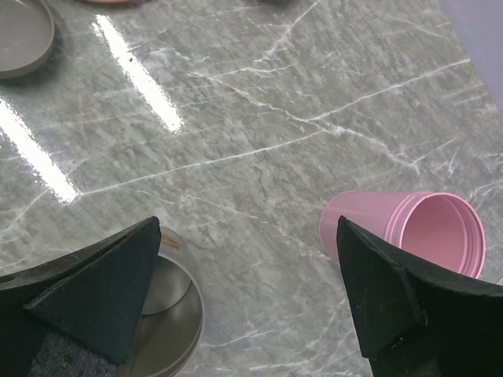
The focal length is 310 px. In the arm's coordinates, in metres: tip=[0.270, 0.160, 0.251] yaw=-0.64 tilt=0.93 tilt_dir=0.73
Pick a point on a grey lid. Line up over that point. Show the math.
Grey lid: pixel (27, 23)
Going straight down, the gripper lands at: (205, 206)
Gap right in the image ≈ -0.193 m
Gap up in the image ≈ 0.200 m
Image right, in the arm's axes = (cos(yaw), sin(yaw)) = (cos(-0.64), sin(-0.64)) = (0.802, -0.597)
Image up, in the arm's axes = (-sin(yaw), cos(yaw)) = (0.597, 0.802)
Move = gap right · image right + gap up · image up = -0.193 · (0.802, -0.597) + 0.200 · (0.597, 0.802) = (-0.035, 0.276) m
Goal = tip + move = (0.270, 0.160) + (-0.035, 0.276) = (0.235, 0.436) m
Distance to move = √((-0.035)² + 0.276²) = 0.278 m
Lined up before moving (within 0.02 m)? 0.278 ≥ 0.02, so no
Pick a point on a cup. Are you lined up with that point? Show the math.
Cup: pixel (435, 225)
Going straight down, the gripper lands at: (205, 206)
Gap right in the image ≈ 0.256 m
Gap up in the image ≈ -0.021 m
Image right, in the arm's axes = (cos(yaw), sin(yaw)) = (cos(-0.64), sin(-0.64)) = (0.802, -0.597)
Image up, in the arm's axes = (-sin(yaw), cos(yaw)) = (0.597, 0.802)
Move = gap right · image right + gap up · image up = 0.256 · (0.802, -0.597) + (-0.021) · (0.597, 0.802) = (0.193, -0.170) m
Goal = tip + move = (0.270, 0.160) + (0.193, -0.170) = (0.463, -0.010) m
Distance to move = √(0.193² + (-0.170)²) = 0.257 m
Lined up (within 0.02 m)? 0.257 ≥ 0.02, so no
